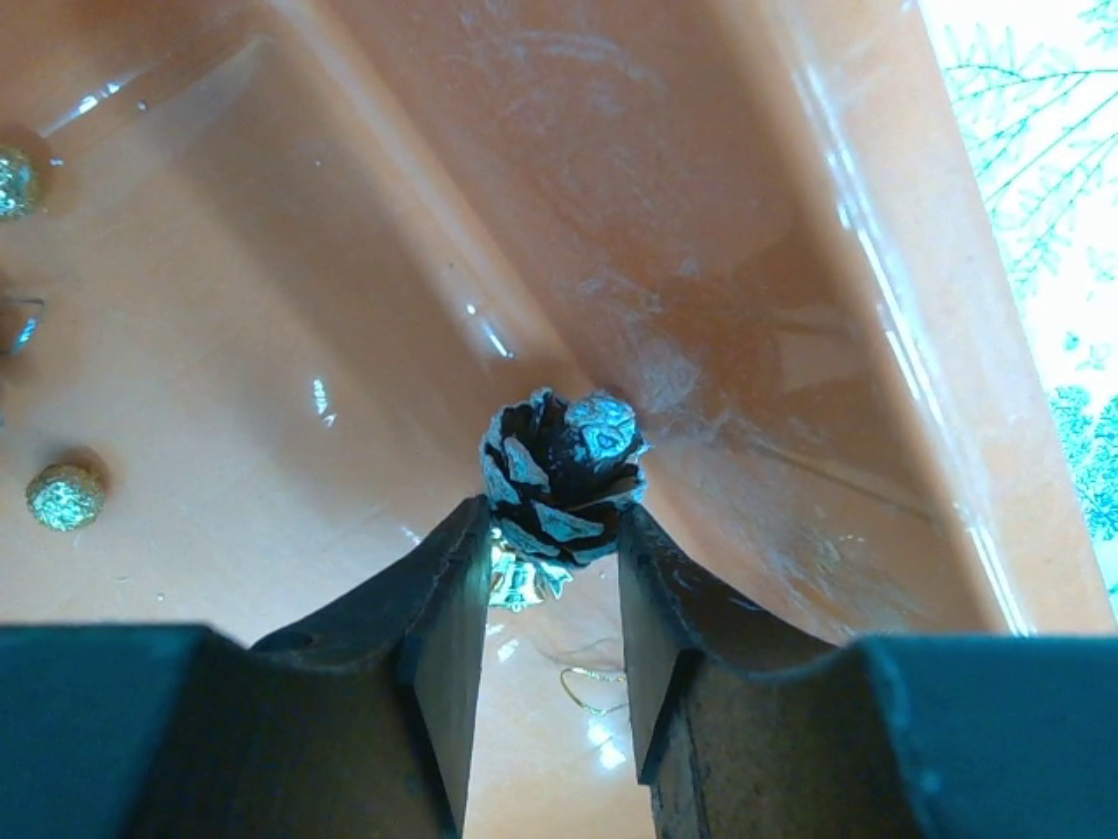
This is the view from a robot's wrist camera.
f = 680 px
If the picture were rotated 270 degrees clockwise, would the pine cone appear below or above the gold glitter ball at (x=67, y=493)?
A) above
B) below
A)

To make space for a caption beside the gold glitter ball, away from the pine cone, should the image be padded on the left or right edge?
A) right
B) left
B)

